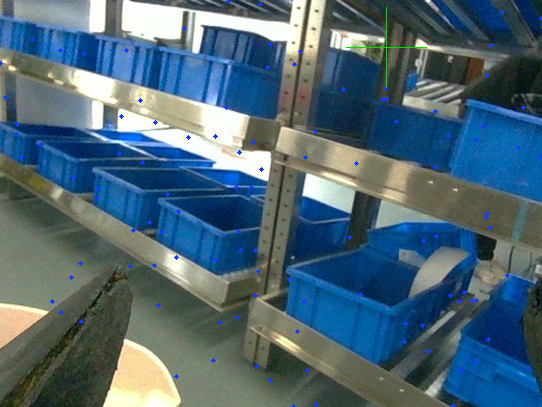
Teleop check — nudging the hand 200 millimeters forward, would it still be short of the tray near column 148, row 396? no
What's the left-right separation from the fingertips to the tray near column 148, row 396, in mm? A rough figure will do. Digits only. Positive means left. 94
